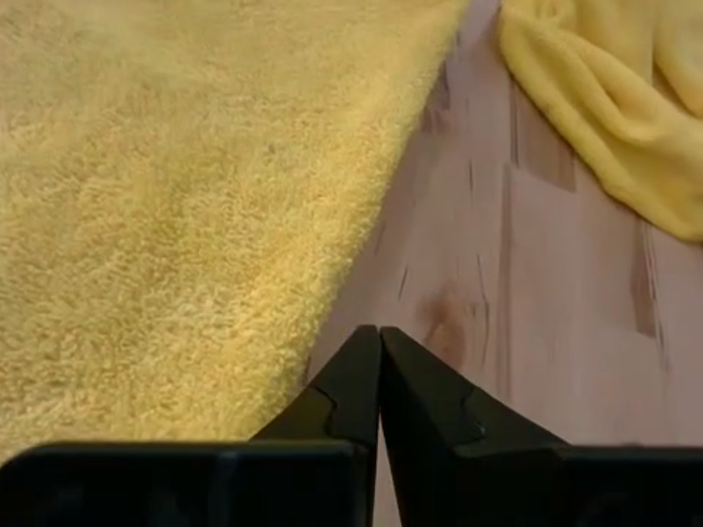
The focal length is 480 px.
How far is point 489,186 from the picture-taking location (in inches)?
8.57

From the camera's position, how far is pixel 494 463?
0.157 ft

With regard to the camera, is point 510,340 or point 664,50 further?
point 664,50

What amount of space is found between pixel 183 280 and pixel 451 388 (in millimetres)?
102

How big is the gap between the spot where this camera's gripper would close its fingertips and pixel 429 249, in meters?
0.087

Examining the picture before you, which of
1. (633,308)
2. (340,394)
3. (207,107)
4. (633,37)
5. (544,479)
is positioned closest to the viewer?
(544,479)

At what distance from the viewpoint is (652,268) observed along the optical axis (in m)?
0.240

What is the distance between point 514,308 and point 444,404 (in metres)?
0.138

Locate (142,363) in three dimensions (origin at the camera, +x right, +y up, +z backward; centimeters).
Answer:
(-6.0, -2.9, -13.4)

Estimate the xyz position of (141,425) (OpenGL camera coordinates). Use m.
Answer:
(-0.057, -0.044, -0.126)

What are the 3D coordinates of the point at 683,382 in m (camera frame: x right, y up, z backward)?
(0.151, -0.055, -0.217)

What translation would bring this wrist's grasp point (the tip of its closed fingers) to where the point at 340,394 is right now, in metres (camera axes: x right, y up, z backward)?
(-0.010, 0.001, 0.039)

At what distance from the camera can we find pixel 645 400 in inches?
8.02

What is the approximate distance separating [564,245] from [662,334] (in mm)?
64

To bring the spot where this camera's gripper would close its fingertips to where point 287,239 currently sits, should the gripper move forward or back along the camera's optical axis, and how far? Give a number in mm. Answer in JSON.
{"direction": "forward", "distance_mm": 53}

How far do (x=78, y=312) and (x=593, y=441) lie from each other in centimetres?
18.8

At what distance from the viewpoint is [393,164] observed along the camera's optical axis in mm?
192

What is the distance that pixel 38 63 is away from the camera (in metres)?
0.157

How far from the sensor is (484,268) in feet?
0.647

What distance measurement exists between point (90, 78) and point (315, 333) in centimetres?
11.8

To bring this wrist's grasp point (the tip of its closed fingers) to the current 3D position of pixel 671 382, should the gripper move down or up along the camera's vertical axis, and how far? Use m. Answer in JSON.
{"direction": "down", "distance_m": 0.034}

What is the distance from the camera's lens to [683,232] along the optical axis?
0.256m

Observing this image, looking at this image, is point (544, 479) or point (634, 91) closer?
point (544, 479)

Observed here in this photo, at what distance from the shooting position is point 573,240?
0.225 meters

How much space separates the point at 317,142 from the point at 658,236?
0.191m

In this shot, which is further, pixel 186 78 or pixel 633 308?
pixel 633 308

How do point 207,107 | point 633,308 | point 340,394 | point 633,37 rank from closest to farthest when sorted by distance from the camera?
point 340,394, point 207,107, point 633,308, point 633,37
